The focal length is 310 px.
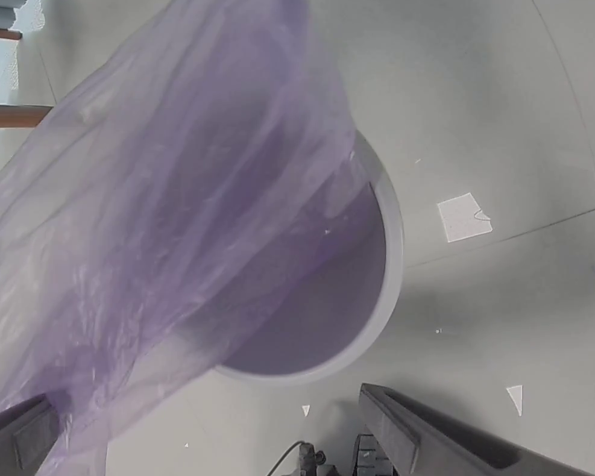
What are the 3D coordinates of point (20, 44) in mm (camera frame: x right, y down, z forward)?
(-659, -506, 514)

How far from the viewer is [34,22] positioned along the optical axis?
0.48 metres

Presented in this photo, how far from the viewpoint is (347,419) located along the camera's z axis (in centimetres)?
49.8

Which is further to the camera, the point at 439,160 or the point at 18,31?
the point at 18,31

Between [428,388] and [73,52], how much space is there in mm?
884

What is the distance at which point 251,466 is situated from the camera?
23.82 inches

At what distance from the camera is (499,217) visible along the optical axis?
1.207 feet

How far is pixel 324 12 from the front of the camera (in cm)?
35.9

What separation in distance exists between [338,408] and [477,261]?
0.32 metres

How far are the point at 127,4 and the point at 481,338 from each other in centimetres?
76.4

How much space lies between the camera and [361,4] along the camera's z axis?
0.34 meters

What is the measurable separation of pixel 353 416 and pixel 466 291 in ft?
0.90

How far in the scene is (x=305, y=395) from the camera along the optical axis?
51.5 cm

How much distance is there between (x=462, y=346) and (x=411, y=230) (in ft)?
0.59

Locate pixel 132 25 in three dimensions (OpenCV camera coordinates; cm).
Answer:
(-26.3, -37.4, 43.1)

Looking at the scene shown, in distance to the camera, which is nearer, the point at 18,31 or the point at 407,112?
the point at 407,112

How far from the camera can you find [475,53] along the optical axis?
326 mm

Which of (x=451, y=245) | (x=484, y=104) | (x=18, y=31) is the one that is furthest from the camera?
(x=18, y=31)

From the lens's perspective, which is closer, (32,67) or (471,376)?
(471,376)

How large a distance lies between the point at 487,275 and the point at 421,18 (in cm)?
31.9

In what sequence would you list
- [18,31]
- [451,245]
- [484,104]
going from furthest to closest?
[18,31]
[451,245]
[484,104]

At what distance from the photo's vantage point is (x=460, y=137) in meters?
0.36

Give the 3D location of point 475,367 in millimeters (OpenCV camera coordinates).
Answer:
(261, 177, 417)
